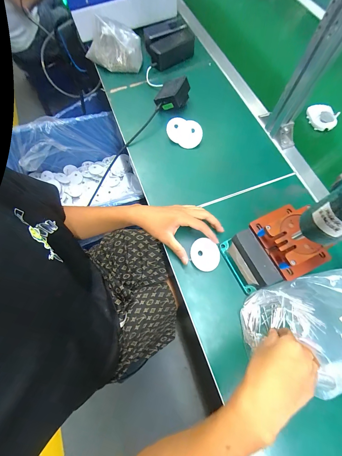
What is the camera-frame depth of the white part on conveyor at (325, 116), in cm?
50.3
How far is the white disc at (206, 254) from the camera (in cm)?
38.5
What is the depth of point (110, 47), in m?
0.534
